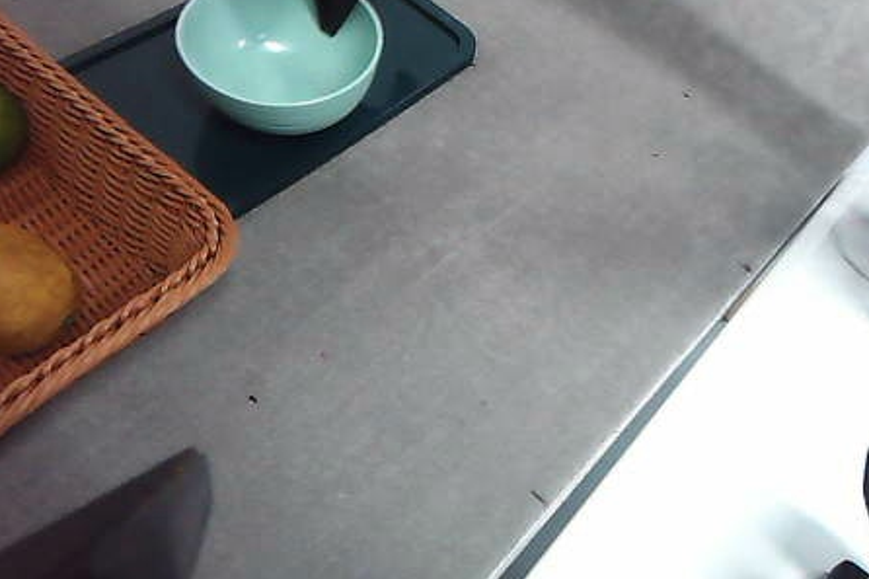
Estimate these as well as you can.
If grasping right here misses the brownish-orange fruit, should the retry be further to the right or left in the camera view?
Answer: left
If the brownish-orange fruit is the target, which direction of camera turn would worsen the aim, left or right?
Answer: right
